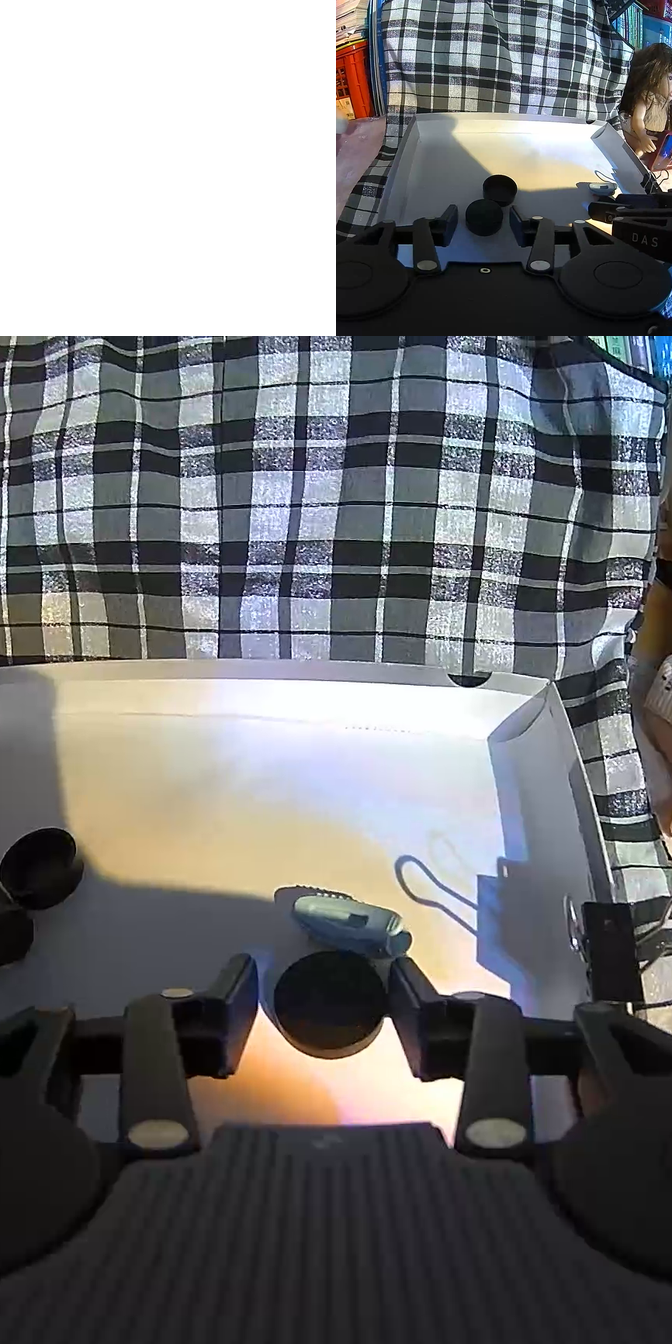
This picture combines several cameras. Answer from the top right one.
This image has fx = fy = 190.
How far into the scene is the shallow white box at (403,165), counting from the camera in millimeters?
187 mm
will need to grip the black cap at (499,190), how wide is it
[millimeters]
34 mm
